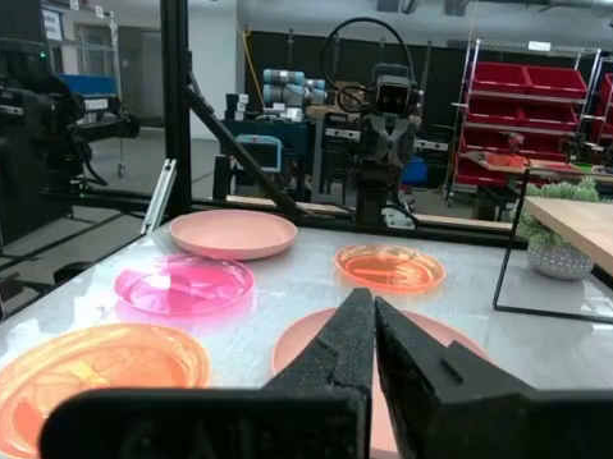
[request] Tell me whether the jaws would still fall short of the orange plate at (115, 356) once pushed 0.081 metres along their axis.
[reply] Yes
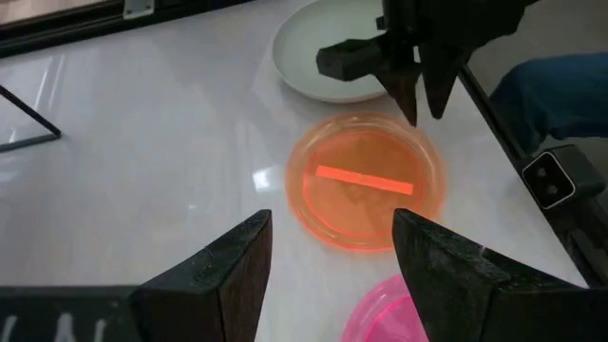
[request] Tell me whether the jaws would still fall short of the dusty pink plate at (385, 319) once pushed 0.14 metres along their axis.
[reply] No
